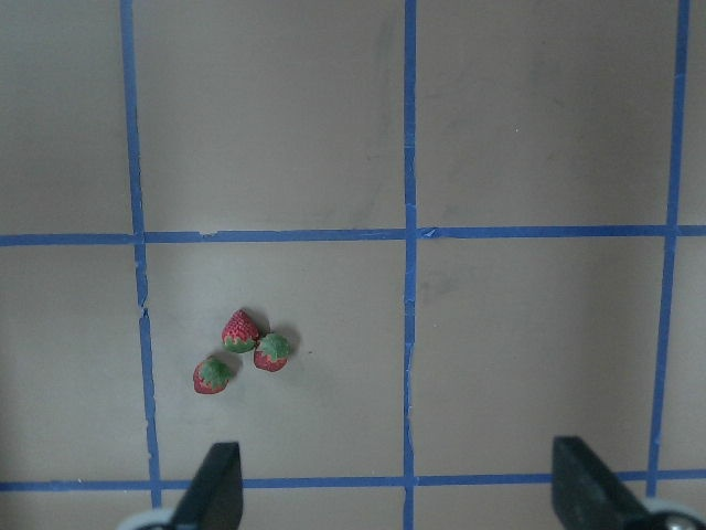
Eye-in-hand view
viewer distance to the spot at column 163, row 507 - 495 millimeters.
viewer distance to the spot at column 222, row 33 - 438 millimeters.
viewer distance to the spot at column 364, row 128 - 449 millimeters.
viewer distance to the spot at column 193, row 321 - 472 millimeters.
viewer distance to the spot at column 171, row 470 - 490 millimeters.
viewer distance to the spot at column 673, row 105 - 449 millimeters.
